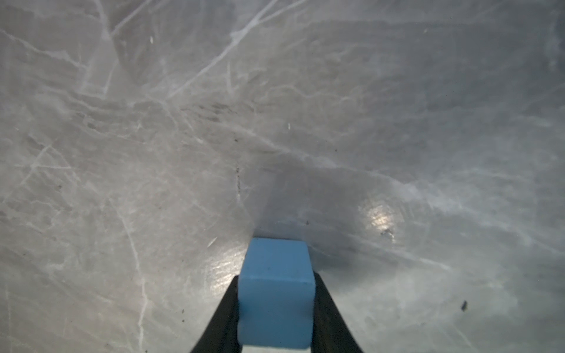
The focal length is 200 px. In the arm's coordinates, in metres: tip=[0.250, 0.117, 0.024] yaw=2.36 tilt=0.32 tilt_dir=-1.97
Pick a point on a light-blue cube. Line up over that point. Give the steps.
Light-blue cube: pixel (276, 293)
Going straight down, the gripper lands at: (273, 284)
Error right in the image ≈ 0.003 m
Error up in the image ≈ 0.010 m (as if seen from straight overhead; perspective puts the point's pixel below the landing spot)
Image right, in the arm's axes = (cos(yaw), sin(yaw)) = (cos(2.36), sin(2.36)) = (-0.710, 0.704)
Image up, in the arm's axes = (-sin(yaw), cos(yaw)) = (-0.704, -0.710)
Move = error right · image right + error up · image up = 0.003 · (-0.710, 0.704) + 0.010 · (-0.704, -0.710) = (-0.009, -0.005) m
New position = tip + move = (0.250, 0.117) + (-0.009, -0.005) = (0.241, 0.112) m
Length of the move = √((-0.009)² + (-0.005)²) = 0.010 m
Lined up before the move (within 0.02 m)? 0.010 < 0.02, so yes
